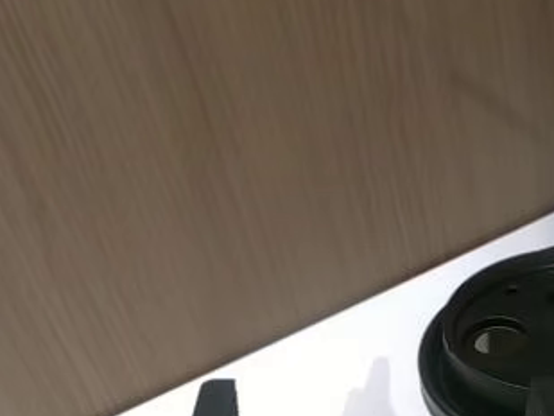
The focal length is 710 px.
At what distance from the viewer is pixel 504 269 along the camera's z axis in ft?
0.734

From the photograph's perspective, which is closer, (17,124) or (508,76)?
(17,124)

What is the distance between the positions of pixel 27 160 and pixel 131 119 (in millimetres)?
50

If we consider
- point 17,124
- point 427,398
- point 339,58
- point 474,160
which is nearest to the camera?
point 427,398

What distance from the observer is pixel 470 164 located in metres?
0.423

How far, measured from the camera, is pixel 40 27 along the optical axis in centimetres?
31.9

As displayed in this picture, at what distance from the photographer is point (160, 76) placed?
343 mm

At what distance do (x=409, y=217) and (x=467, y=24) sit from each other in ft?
0.378

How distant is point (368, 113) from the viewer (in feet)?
1.272

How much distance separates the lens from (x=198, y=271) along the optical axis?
0.383 metres

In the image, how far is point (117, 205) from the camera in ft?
1.167

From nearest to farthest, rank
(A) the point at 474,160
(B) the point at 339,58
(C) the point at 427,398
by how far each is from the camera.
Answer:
(C) the point at 427,398
(B) the point at 339,58
(A) the point at 474,160

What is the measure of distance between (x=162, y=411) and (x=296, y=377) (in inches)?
2.92

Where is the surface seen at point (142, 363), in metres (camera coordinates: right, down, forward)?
(-0.072, 0.084, 0.388)

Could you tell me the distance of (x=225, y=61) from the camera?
0.352 meters

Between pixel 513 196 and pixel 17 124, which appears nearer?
pixel 17 124

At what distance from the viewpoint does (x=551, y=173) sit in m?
0.449

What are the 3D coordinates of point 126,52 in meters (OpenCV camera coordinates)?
(-0.067, -0.070, 0.334)

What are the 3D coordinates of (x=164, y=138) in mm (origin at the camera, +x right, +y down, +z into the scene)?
(-54, -33, 354)

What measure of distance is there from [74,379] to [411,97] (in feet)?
0.776

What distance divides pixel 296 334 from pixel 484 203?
0.145m

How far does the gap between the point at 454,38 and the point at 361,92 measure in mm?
63
